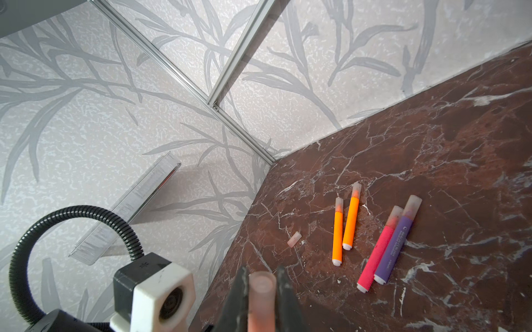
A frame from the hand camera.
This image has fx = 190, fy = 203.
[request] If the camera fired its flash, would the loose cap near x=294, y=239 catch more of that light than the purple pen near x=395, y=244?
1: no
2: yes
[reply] 1
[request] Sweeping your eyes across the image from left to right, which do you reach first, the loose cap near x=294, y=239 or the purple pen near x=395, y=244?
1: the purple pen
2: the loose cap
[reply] 2
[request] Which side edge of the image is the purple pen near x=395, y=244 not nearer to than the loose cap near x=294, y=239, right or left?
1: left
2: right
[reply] 1
